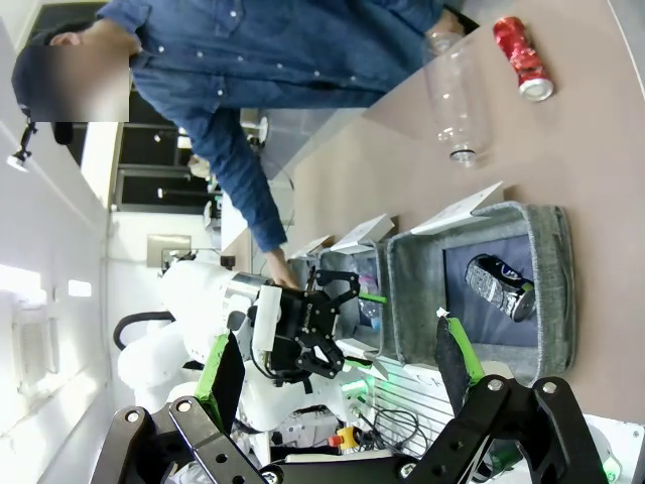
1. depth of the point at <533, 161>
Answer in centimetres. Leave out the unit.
40.8
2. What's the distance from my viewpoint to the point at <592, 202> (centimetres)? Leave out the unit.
33.0
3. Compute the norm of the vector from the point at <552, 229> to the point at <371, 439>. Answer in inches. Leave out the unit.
32.5
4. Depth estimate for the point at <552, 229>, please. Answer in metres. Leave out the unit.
0.351
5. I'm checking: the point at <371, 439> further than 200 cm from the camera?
no
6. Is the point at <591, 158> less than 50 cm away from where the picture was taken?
yes
